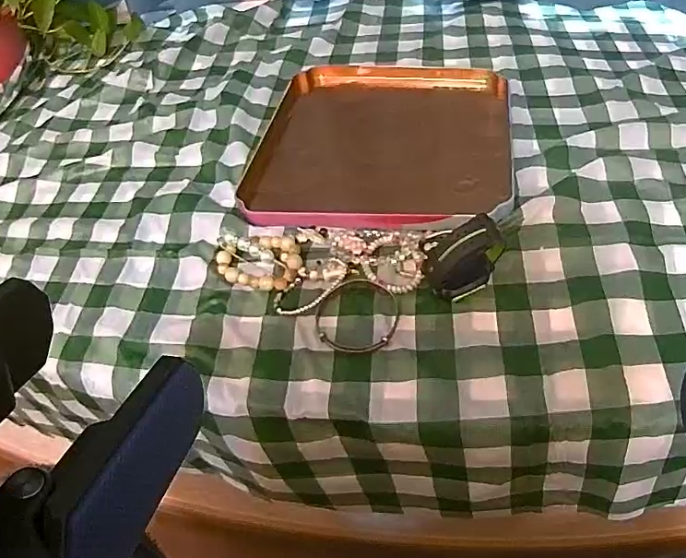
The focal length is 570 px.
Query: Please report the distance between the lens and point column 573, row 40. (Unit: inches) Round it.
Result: 26 in
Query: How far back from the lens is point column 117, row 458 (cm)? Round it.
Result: 9 cm
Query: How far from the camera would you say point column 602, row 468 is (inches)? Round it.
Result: 14 in
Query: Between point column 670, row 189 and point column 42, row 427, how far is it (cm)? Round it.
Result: 66 cm
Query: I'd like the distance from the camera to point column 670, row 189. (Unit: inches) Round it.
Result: 18 in
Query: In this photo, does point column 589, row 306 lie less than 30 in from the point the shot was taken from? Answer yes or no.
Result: yes
